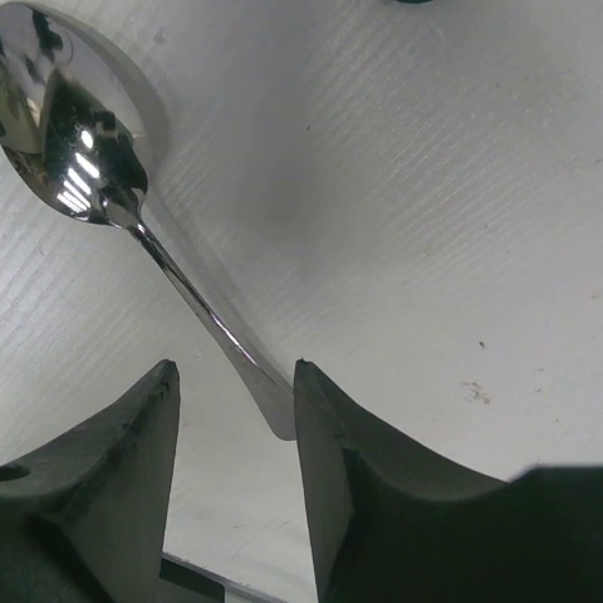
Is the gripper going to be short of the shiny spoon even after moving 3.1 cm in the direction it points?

yes

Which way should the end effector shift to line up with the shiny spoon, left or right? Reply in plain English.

Left, no doubt.

